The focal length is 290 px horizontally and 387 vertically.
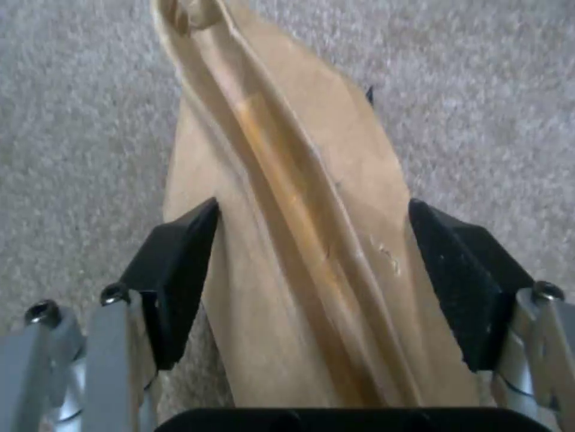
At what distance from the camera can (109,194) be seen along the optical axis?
0.147 meters

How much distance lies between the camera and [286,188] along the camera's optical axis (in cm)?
13.3

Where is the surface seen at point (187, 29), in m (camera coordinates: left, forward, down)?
(0.049, 0.142, -0.068)

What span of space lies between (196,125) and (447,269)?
0.378 feet

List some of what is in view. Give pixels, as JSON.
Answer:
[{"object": "cardboard", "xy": [299, 240]}]

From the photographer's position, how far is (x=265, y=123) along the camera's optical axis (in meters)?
0.136

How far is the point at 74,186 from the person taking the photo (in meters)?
0.148

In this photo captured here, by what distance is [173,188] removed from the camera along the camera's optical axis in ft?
0.461

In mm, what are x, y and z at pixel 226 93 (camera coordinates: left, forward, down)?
(30, 140, -43)

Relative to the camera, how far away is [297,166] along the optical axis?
13.4 cm

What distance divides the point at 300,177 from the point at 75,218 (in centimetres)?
11.2

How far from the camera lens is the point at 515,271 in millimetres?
88

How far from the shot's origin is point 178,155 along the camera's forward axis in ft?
0.462

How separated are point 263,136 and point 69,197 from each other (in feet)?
0.333
